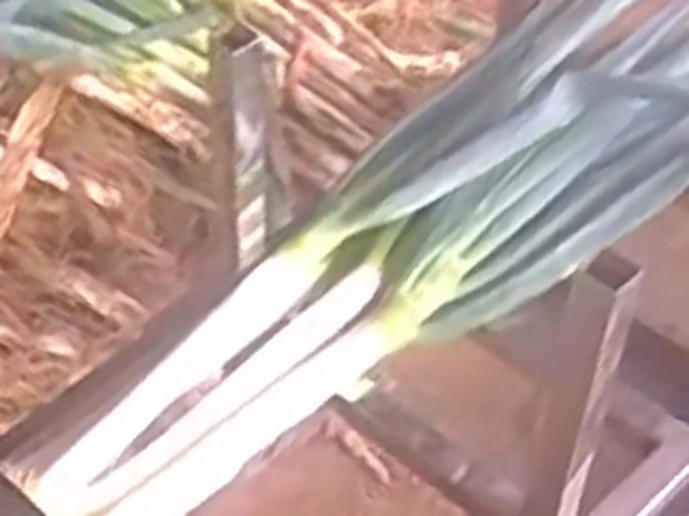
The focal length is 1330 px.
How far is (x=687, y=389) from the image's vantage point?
122.3 cm

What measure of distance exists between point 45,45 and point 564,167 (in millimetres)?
454

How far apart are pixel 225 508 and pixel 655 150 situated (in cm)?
43.9

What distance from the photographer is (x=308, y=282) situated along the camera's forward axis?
948 millimetres

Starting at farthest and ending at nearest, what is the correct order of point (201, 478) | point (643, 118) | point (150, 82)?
point (150, 82) > point (643, 118) > point (201, 478)

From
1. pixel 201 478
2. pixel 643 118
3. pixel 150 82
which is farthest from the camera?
pixel 150 82

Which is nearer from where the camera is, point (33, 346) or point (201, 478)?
point (201, 478)

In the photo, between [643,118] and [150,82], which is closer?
[643,118]

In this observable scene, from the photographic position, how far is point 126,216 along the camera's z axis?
115.7cm

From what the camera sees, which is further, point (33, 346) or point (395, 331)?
point (33, 346)

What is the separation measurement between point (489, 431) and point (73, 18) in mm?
519

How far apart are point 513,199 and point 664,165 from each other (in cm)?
13.1

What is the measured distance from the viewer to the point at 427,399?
120.0 cm

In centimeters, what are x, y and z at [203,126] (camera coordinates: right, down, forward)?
(-12.5, -11.6, 118.3)

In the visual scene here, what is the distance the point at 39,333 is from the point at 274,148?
11.36 inches

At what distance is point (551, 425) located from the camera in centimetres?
107.1

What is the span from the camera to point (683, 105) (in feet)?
3.349

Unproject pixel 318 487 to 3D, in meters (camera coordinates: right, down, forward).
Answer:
(-0.021, 0.190, 1.100)

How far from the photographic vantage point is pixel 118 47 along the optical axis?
1178mm

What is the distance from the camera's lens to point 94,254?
115.2 centimetres

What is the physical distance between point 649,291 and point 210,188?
39.0 cm

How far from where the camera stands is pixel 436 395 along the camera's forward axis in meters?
1.192

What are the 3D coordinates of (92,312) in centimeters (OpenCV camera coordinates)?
(-21.0, 4.5, 110.4)
